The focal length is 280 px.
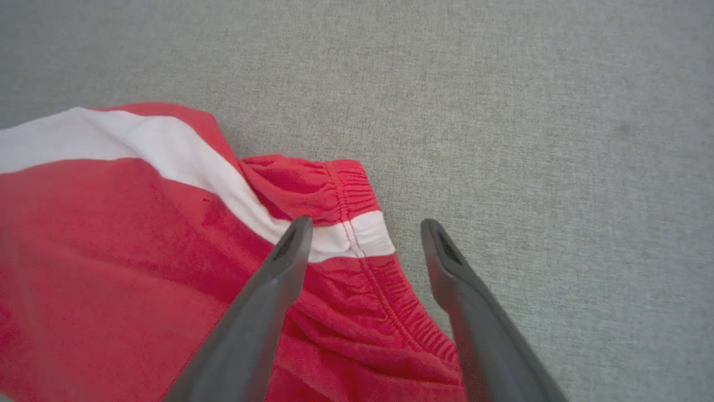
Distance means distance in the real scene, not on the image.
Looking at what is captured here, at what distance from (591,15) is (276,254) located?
0.23 metres

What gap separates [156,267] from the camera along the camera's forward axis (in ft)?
0.41

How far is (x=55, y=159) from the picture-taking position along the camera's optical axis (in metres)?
0.14

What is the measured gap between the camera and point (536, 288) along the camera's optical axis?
128 millimetres

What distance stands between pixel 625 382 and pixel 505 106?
143 millimetres

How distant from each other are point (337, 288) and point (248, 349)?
0.06 metres

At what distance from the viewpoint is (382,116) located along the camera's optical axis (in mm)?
156

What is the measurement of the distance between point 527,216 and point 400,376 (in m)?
0.10

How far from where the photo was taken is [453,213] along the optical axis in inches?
5.45

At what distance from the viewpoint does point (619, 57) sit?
159mm

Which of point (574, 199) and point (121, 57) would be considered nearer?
point (574, 199)

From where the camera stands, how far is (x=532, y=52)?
16.3 centimetres

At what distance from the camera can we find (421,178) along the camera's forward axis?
0.14m

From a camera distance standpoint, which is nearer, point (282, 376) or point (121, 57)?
point (282, 376)

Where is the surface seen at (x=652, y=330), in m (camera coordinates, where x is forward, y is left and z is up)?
(0.120, -0.135, -0.061)

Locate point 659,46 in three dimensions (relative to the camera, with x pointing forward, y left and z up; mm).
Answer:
(160, -185, 94)

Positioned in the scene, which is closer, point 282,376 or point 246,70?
point 282,376
